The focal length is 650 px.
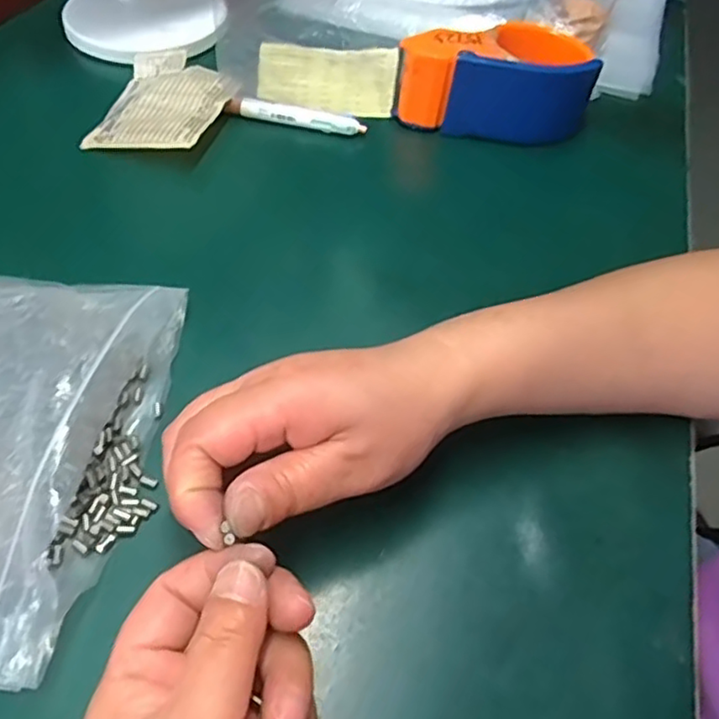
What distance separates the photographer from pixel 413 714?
0.249m

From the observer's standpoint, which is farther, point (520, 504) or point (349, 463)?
point (520, 504)

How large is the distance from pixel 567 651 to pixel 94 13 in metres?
0.568

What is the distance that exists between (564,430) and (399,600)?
118mm

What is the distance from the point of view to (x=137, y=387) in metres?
0.321

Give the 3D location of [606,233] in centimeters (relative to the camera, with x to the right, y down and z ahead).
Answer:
(17.5, -9.0, 46.5)

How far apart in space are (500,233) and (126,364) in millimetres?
297

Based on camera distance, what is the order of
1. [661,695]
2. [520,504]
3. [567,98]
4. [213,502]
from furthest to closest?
1. [567,98]
2. [520,504]
3. [661,695]
4. [213,502]

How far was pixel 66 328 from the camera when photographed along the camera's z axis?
12.72 inches

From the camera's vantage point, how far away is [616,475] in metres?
0.315

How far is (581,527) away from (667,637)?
0.050 meters

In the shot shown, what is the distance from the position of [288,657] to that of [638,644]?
5.77 inches

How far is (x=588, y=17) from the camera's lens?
53.1 centimetres

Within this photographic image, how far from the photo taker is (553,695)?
257 mm

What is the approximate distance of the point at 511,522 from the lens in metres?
0.300

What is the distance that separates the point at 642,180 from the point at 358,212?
208mm

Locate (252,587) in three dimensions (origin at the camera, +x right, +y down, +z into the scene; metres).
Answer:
(-0.034, 0.071, 0.209)

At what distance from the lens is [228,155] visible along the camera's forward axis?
1.562ft

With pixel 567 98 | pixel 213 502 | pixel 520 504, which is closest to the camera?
pixel 213 502

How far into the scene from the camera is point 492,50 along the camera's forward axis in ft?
1.479

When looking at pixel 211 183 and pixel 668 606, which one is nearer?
pixel 668 606

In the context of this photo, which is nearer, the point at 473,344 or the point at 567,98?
the point at 473,344

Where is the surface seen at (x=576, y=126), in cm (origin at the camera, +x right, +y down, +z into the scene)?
(16.4, -17.7, 48.6)
